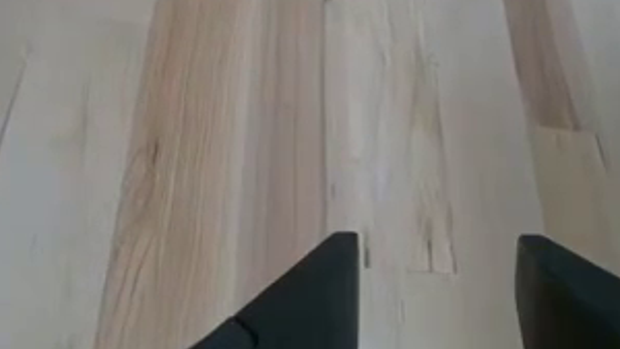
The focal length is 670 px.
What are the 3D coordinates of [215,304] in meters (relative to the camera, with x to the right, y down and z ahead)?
(-0.032, 0.045, 0.239)

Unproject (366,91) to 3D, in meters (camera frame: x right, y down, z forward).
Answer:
(0.026, -0.037, 0.301)

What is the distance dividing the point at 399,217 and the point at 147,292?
0.101 metres

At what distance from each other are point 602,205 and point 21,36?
0.849 feet

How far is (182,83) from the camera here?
283 mm

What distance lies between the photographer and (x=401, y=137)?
29.1 centimetres

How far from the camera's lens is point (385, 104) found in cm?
29.9

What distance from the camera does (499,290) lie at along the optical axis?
0.263m

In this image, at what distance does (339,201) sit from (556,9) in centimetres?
18.3

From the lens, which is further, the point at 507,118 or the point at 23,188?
the point at 507,118

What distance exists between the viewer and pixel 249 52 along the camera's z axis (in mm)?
298

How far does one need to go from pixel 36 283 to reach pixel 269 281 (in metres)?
0.077

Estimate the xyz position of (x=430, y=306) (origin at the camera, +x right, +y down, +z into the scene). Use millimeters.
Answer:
(46, 50, 254)

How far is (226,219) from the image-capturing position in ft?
0.841

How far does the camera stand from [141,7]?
0.299 meters

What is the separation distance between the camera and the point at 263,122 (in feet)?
0.922

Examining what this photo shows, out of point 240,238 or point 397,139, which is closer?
point 240,238

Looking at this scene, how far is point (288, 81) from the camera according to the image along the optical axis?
0.968 feet

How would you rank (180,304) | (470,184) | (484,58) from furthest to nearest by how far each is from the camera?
(484,58) > (470,184) > (180,304)

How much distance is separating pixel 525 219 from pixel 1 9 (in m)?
0.235

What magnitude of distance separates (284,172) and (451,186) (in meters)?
0.072

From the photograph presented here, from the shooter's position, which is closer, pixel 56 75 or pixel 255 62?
pixel 56 75

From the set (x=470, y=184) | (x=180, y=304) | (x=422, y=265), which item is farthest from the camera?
(x=470, y=184)
